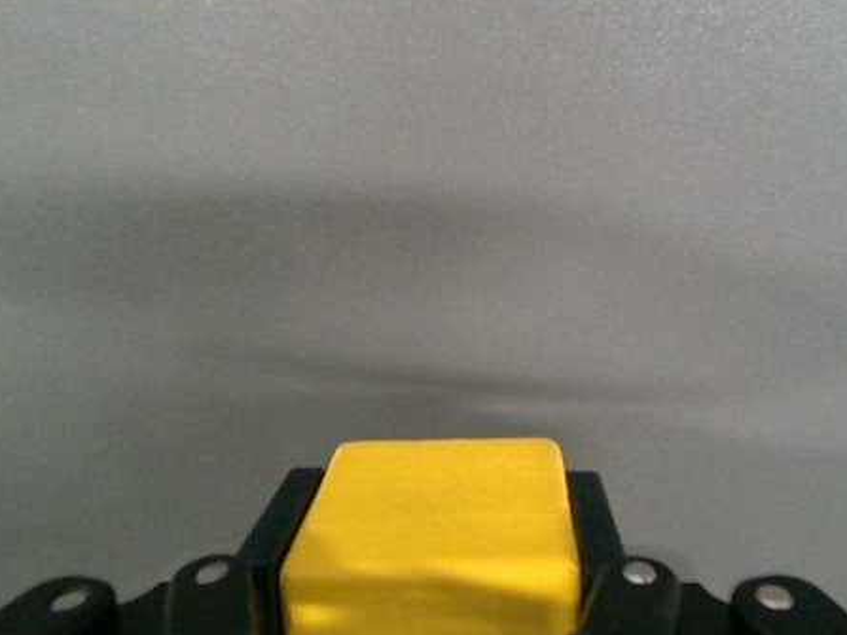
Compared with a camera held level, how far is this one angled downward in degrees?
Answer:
72
